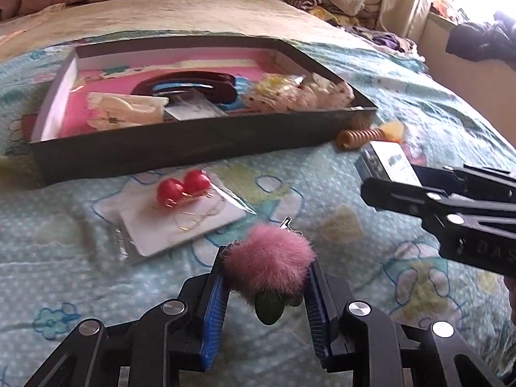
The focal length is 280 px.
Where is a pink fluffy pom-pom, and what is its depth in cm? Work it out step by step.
Pixel: (273, 258)
Edge pixels: (250, 302), (282, 228)
Size in pixels = √((282 − 250)² + (302 − 228)²) = 81 px
Actual size ≈ 3.1 cm
Depth = focal length × actual size ÷ size in pixels = 280 × 3.1 ÷ 81 = 10.7 cm
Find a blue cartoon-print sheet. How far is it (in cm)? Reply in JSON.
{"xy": [30, 273], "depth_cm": 11.2}
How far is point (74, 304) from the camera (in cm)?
11.0
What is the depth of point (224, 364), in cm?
11.2
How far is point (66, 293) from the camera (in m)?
0.112
